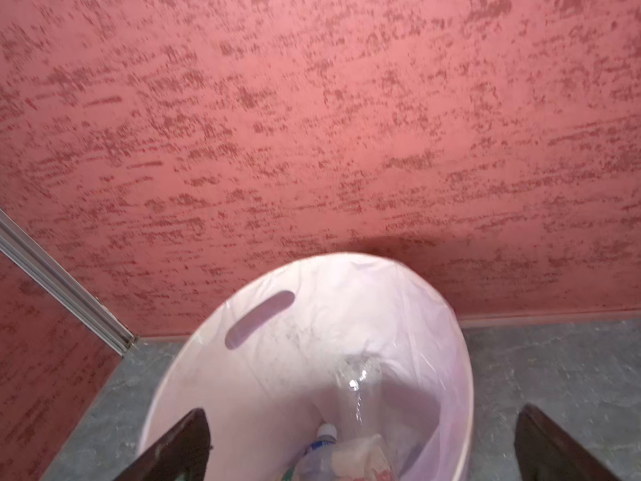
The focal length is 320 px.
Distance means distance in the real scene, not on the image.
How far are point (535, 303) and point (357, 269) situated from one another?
0.395 meters

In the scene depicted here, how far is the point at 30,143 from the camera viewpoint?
533mm

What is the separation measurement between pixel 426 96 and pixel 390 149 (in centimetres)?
7.4

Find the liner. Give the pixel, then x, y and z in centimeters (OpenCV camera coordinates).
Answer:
[302, 342], at (-2.1, 12.4, 41.9)

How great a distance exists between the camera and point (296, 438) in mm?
446

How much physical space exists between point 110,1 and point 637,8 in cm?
54.0

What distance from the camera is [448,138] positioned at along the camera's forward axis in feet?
1.266

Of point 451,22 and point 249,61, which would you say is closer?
point 451,22

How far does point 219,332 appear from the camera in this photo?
347 mm

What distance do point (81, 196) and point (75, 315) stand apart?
1.070ft

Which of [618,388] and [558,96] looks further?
[618,388]

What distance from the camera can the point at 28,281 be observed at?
701 mm

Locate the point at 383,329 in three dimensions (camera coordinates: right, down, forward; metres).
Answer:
(0.081, 0.105, 0.393)

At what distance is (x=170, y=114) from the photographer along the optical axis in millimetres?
447

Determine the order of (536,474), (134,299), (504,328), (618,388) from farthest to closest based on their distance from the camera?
(134,299), (504,328), (618,388), (536,474)

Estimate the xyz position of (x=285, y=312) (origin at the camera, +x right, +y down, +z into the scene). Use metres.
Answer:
(-0.040, 0.081, 0.393)

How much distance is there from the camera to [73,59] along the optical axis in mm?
429

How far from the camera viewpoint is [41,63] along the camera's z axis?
44.5cm
